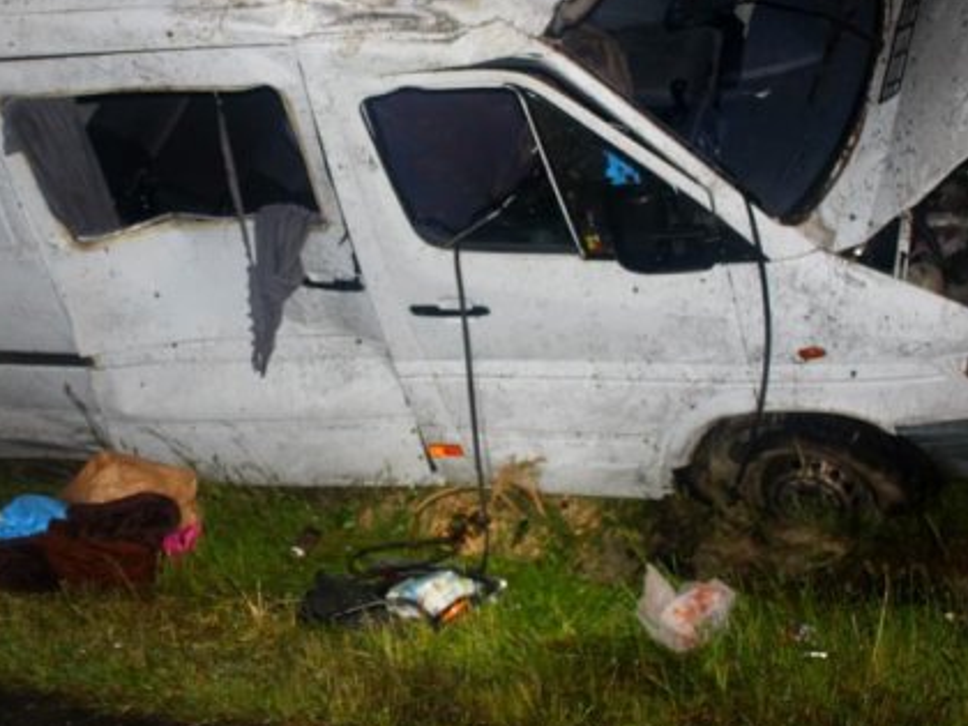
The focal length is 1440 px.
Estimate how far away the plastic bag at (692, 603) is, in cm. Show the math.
Edge pixels: (637, 601), (728, 622)
Real size ≈ 29.4 cm
Size in the image = √((728 - 637)² + (622 - 601)²) = 93 px
Distance from the camera = focal length × real size / size in the image = 1440 × 29.4 / 93 = 455.2 cm
